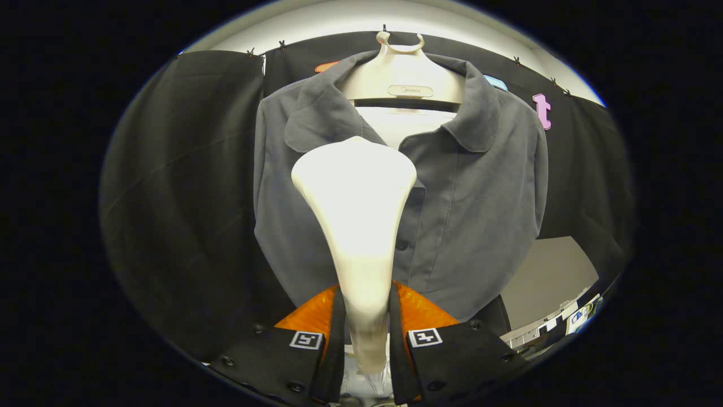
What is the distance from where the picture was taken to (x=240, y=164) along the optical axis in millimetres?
684

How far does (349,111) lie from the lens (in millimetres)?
166

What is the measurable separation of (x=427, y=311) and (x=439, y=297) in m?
0.26

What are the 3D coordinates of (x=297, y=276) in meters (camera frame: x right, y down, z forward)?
(-0.117, 0.130, 0.285)

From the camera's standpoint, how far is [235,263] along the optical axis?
0.69 m

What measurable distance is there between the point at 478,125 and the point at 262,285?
3.919ft

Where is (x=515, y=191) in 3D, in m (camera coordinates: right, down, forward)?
(0.220, -0.033, 0.207)

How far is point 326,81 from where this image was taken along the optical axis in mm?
153

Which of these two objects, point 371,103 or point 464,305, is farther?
point 464,305

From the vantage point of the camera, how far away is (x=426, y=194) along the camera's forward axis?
21.7 centimetres

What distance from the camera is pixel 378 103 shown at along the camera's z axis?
0.602ft

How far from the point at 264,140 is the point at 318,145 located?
0.09 metres

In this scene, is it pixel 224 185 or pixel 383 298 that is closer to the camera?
pixel 383 298

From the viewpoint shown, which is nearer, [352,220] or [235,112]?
[352,220]

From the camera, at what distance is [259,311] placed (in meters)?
0.81

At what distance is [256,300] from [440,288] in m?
1.02

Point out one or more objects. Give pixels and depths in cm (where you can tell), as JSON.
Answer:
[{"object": "shirt", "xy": [463, 215], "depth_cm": 22.4}, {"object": "steamer", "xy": [354, 191], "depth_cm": 12.9}, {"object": "pale hanger", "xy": [402, 76]}, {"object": "dark button", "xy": [401, 246], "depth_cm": 24.9}, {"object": "grey board", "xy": [551, 276]}]

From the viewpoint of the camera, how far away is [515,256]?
0.24 m
